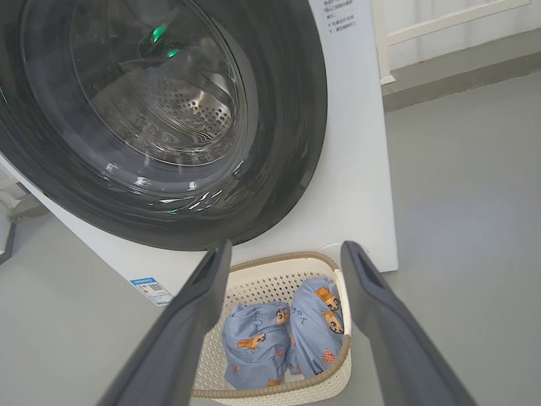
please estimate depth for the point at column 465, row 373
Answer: The depth is 385 mm.
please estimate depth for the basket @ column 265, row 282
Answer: The depth is 533 mm.
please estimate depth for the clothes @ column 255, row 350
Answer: The depth is 454 mm.
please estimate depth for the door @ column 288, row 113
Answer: The depth is 308 mm.
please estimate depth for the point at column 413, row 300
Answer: The depth is 489 mm.
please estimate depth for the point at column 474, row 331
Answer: The depth is 419 mm.
